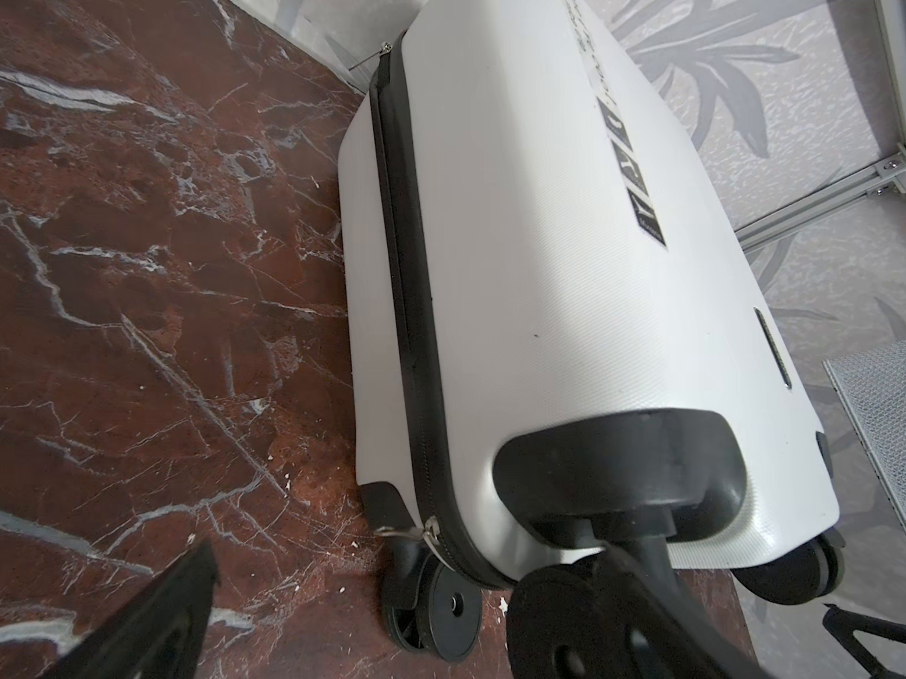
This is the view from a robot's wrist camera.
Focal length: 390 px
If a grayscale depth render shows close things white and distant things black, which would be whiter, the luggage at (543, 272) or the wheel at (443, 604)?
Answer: the luggage
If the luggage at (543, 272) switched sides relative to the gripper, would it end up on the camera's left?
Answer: yes
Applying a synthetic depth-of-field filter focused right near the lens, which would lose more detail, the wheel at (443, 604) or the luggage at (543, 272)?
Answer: the wheel
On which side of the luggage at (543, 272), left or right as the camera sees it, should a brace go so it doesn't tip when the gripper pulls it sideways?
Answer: left
